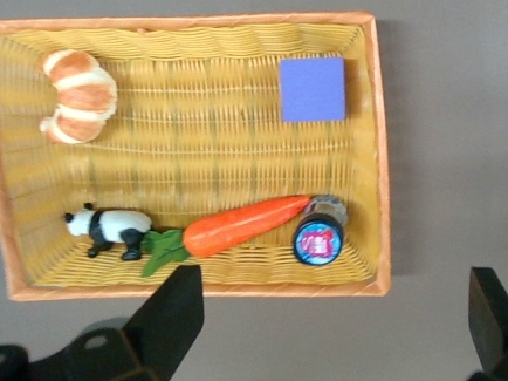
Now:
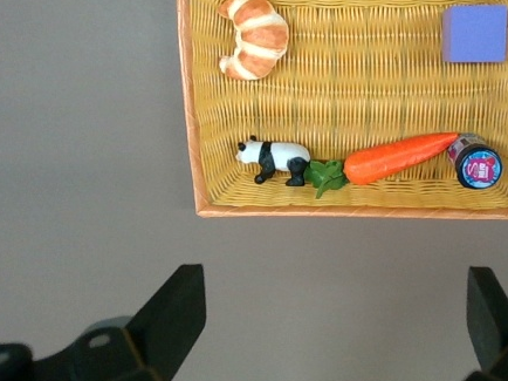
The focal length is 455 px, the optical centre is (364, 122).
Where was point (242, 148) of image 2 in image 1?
[70, 219]
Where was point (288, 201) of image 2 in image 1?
[119, 278]
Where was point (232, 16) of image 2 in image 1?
[48, 74]
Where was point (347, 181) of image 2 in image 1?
[187, 252]
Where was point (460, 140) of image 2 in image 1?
[312, 204]
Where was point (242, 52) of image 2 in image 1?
[60, 114]
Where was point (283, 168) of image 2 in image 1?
[117, 240]
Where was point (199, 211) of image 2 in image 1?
[12, 295]
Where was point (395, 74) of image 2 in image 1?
[242, 130]
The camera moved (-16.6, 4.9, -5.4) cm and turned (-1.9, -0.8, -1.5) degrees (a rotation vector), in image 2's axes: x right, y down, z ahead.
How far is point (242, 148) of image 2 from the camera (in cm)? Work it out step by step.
Same point in image 1: (70, 219)
Lens distortion: small
Without the rotation = (70, 219) rotated by (1.9, 0.8, 1.5) degrees = (79, 195)
Shift in x = 79 - 242 = -163 px
Pixels from centre = 79 - 364 = -285 px
Depth = (focal length · move right - pixels from centre · move ahead) / shift = (455 · (-16.6) - (-285) · (-5.4)) / (-163) = (-7553 - 1539) / (-163) = -9092 / (-163) = 55.8 cm
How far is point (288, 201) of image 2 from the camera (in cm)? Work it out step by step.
Same point in image 1: (119, 278)
Lens distortion: small
Without the rotation = (119, 278) rotated by (1.9, 0.8, 1.5) degrees = (126, 254)
Shift in x = 126 - 288 = -162 px
Pixels from centre = 126 - 364 = -238 px
Depth = (focal length · move right - pixels from centre · move ahead) / shift = (455 · (-16.6) - (-238) · (-5.4)) / (-162) = (-7553 - 1285.2) / (-162) = -8838.2 / (-162) = 54.6 cm
